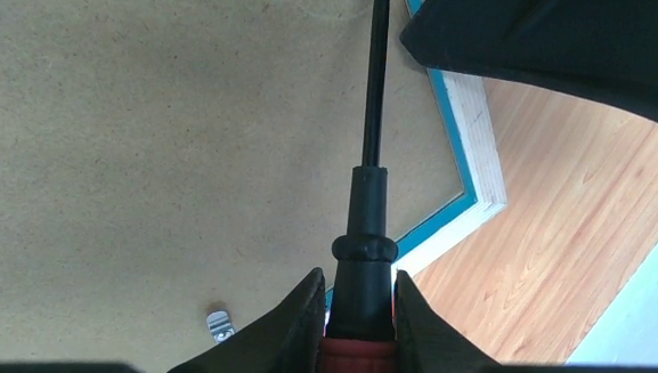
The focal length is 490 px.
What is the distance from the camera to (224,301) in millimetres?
187

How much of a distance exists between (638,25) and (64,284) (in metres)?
0.166

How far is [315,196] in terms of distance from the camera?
0.585 ft

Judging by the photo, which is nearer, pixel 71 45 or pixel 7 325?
pixel 71 45

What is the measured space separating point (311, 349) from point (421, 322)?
3.0 cm

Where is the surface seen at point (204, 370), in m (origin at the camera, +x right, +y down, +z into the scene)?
(-0.018, 0.027, 0.074)

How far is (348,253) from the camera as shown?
0.388 ft

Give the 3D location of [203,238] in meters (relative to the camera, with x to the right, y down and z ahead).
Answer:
(-0.041, 0.018, 0.167)

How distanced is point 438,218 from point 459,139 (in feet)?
0.127

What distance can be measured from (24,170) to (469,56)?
12.1cm

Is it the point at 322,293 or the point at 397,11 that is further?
the point at 397,11

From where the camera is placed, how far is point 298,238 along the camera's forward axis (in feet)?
0.610

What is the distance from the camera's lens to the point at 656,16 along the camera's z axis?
0.309 ft

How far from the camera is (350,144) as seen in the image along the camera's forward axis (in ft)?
0.566

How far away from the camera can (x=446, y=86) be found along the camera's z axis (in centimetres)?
16.5

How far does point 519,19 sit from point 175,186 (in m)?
0.107

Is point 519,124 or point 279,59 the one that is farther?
point 519,124

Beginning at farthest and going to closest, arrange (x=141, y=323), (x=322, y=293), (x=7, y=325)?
(x=141, y=323), (x=7, y=325), (x=322, y=293)

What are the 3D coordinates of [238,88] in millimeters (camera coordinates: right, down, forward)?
(-25, -28, 145)

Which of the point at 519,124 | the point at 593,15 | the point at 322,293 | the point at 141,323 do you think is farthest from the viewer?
the point at 519,124

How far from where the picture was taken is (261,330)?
0.095 metres

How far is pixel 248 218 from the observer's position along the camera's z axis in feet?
0.557

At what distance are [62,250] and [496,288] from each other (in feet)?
0.750
